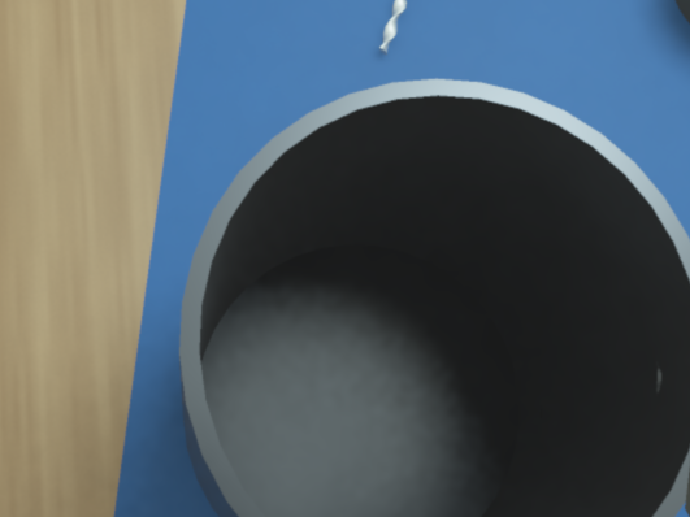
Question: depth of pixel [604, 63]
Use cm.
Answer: about 30.1 centimeters

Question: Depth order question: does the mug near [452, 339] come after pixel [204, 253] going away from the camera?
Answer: yes

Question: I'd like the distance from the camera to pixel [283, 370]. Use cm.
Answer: about 26.1 centimeters

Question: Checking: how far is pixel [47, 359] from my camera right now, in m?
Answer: about 0.258 meters

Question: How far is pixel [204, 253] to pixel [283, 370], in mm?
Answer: about 104 millimeters

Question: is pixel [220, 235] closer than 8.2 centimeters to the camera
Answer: no

